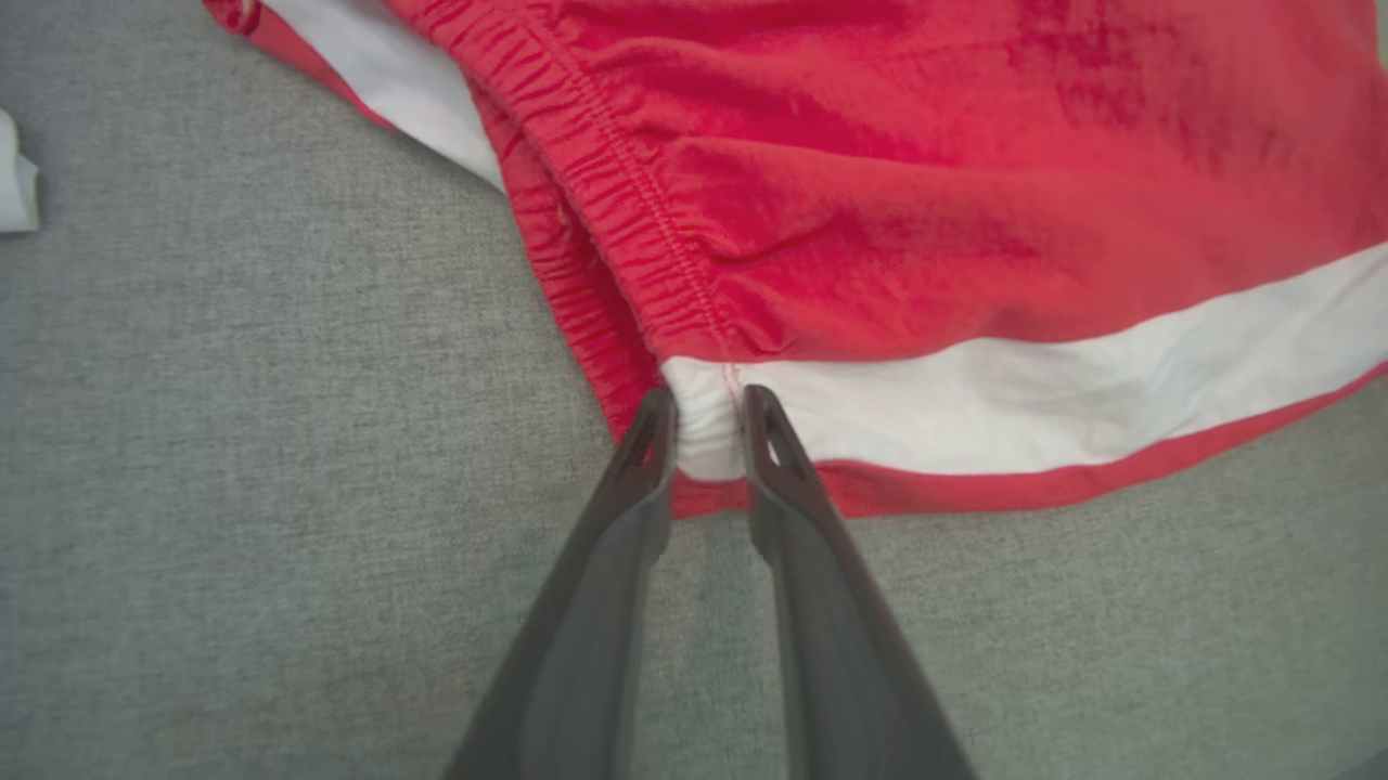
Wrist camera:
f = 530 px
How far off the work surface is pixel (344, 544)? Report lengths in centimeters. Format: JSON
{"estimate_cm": 0.0}

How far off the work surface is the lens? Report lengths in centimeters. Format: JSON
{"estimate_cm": 12.6}

